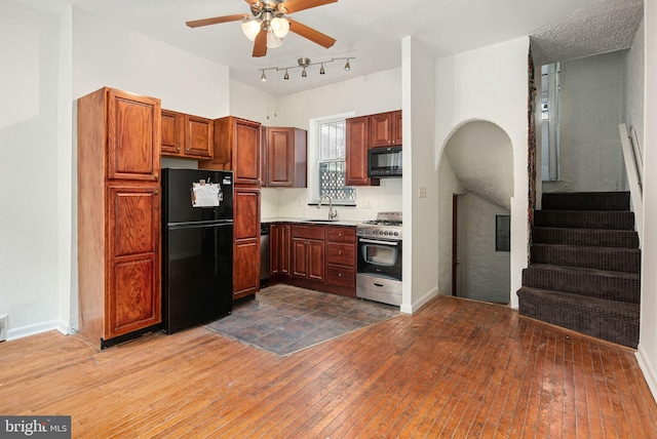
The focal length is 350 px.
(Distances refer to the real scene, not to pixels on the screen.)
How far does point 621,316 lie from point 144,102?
454 centimetres

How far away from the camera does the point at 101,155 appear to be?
2.88 metres

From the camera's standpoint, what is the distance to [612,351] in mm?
2877

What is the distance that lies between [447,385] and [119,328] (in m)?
2.68

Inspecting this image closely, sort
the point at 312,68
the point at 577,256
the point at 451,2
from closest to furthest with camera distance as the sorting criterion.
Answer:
1. the point at 451,2
2. the point at 577,256
3. the point at 312,68

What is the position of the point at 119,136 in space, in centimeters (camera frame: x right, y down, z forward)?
(-176, -69, 293)

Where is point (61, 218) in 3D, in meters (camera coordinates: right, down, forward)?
(-2.57, 0.00, 3.35)

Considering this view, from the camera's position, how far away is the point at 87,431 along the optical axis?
1892 mm

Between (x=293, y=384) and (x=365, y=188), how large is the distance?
10.8 feet

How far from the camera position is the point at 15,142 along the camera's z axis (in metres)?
3.09

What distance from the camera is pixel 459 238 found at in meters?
5.78

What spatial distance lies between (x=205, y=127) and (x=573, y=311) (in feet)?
14.2

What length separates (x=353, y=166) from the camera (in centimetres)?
480

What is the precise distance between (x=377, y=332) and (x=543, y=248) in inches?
90.5

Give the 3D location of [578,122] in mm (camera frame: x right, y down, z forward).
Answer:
(3850, -1494, 5367)

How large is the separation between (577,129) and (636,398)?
4.47 m

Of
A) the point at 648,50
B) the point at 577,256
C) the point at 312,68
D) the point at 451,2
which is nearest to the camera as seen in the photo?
the point at 648,50

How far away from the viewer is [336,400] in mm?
2199

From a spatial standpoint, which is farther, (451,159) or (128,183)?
(451,159)

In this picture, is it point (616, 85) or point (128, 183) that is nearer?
point (128, 183)

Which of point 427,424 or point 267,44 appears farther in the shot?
point 267,44

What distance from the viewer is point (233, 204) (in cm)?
386

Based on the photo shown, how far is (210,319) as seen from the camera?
360 cm
